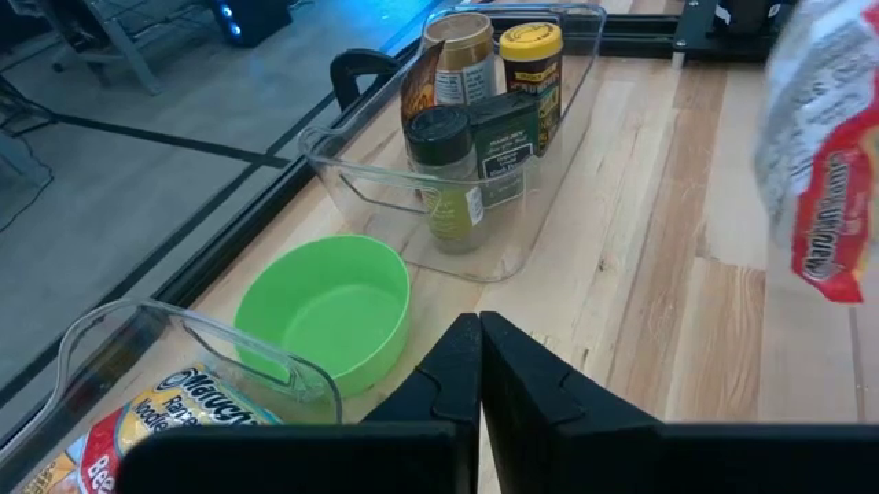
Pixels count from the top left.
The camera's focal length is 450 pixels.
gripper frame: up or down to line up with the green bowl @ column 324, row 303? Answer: down
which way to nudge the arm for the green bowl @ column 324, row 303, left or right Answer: left
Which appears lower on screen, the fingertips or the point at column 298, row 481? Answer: the point at column 298, row 481
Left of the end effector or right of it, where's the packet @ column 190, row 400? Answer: left
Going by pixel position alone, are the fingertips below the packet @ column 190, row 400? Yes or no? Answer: no
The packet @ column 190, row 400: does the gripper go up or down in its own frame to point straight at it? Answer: down
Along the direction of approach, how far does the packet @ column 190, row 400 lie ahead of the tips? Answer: 75 millimetres
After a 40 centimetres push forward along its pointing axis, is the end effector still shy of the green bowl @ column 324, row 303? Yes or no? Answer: no
